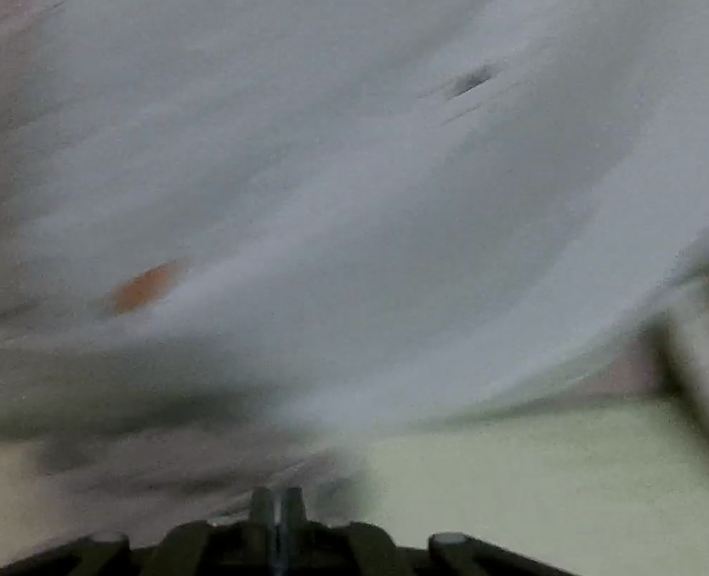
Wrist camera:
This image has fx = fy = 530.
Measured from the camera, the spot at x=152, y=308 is 391 millimetres away.
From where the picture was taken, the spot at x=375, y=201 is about 392 millimetres away.
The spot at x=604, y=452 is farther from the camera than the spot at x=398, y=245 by 63 millimetres.
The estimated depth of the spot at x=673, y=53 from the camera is 383 millimetres.
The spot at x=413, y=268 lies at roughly 427 millimetres from the camera.
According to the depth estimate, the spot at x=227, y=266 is 388 millimetres from the camera.
